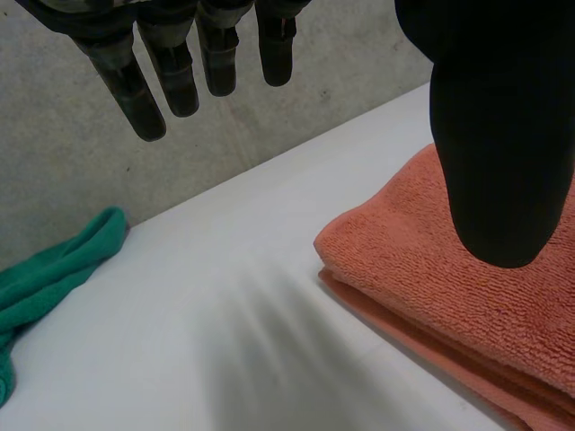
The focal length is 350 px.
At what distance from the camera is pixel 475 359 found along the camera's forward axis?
0.589 feet

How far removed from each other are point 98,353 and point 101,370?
0.028 m

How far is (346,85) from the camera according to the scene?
2.493ft

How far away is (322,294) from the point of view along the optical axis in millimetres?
288

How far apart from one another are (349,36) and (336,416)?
2.412ft

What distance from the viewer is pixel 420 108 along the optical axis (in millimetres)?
660

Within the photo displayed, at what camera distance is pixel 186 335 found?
305 mm

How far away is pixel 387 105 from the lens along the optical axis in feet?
2.564

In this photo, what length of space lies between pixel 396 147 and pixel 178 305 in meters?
0.372

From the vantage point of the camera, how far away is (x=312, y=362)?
0.232 metres

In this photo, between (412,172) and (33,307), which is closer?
(412,172)

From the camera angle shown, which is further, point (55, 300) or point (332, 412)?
point (55, 300)

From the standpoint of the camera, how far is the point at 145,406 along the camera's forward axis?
0.250 metres

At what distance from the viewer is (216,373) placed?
25.4 cm

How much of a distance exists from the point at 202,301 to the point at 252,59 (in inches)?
19.88

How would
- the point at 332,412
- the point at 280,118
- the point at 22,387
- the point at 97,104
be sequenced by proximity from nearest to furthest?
1. the point at 332,412
2. the point at 22,387
3. the point at 97,104
4. the point at 280,118

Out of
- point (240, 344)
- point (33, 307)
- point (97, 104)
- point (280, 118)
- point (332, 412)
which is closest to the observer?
point (332, 412)

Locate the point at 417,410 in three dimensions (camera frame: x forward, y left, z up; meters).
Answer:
(0.180, -0.066, -0.099)

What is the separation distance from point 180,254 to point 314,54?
0.496 meters

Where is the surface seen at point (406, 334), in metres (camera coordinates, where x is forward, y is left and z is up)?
(0.215, -0.072, -0.071)

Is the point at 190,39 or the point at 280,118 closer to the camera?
the point at 190,39

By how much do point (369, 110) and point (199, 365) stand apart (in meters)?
0.689

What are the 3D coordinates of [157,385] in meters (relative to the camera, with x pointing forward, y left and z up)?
(0.264, 0.098, -0.126)
